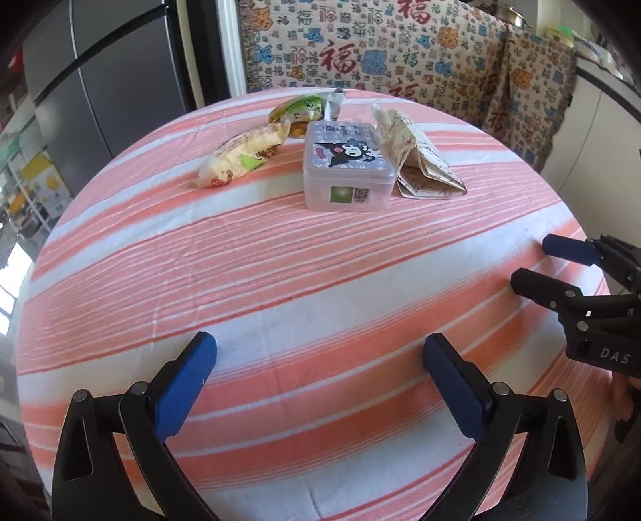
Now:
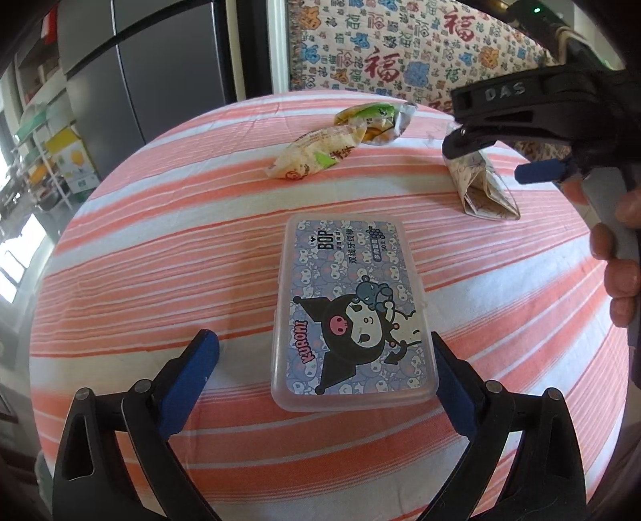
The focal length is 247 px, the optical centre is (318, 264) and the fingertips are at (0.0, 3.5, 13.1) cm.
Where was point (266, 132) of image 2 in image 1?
[205, 142]
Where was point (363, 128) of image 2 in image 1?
[288, 124]
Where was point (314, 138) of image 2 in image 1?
[237, 142]
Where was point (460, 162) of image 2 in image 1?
[389, 143]
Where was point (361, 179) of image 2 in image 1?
[288, 175]
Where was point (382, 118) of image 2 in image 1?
[309, 111]
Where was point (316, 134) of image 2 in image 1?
[239, 138]
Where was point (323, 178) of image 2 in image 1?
[248, 180]
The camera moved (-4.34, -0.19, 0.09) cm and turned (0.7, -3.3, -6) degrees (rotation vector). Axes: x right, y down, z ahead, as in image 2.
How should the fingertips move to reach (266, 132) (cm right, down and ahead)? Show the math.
Match in image 1: (205, 142)
Lens distortion: too large to triangulate
Depth ≈ 25.3 cm
Right of the camera ≈ -6.0 cm
Down from the camera ≈ -15.3 cm
Offset = (right, down, depth) - fingertips = (-6.0, -15.3, 25.3) - (0.0, 3.5, 13.1) = (-6.0, -18.8, 12.2) cm
Is that point where the fingertips would close? no
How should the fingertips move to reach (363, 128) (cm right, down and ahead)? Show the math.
Match in image 1: (288, 124)
Lens distortion: too large to triangulate
Depth ≈ 19.6 cm
Right of the camera ≈ 4.1 cm
Down from the camera ≈ -12.3 cm
Offset = (right, down, depth) - fingertips = (4.1, -12.3, 19.6) - (0.0, 3.5, 13.1) = (4.1, -15.8, 6.5) cm
Is that point where the fingertips would close? no
